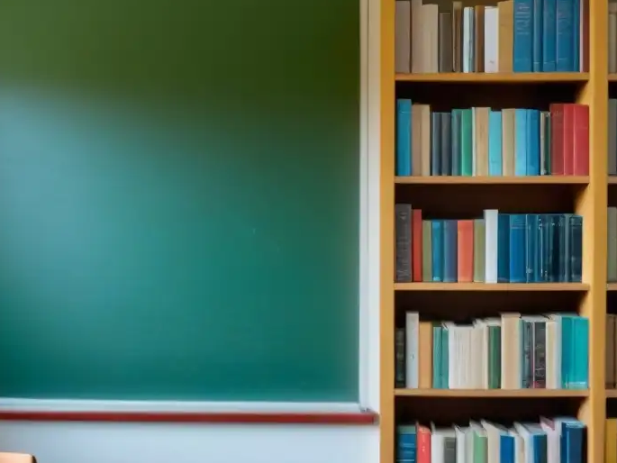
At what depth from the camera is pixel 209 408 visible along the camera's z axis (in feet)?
12.4

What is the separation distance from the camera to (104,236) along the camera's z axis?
375cm

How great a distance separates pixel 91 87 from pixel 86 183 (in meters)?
0.43

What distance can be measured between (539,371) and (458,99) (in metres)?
1.20

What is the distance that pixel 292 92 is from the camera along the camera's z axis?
146 inches

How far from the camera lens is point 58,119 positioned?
373 cm

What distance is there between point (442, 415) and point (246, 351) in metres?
0.91

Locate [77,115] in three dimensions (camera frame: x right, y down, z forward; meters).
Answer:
(-1.04, -0.52, 3.73)

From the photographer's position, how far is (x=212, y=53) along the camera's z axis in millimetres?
3716

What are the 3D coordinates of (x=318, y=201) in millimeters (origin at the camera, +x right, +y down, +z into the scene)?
(43, -134, 3746)

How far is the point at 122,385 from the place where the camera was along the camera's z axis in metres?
3.78

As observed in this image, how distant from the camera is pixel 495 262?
3473 mm

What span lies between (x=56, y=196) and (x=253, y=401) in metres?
1.28

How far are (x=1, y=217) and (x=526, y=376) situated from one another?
238 cm

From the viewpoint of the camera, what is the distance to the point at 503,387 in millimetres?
3492

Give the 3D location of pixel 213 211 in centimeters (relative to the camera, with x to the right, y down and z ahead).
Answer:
(-42, -9, 374)

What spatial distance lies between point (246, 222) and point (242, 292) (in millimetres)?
313

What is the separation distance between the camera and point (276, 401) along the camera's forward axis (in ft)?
12.4
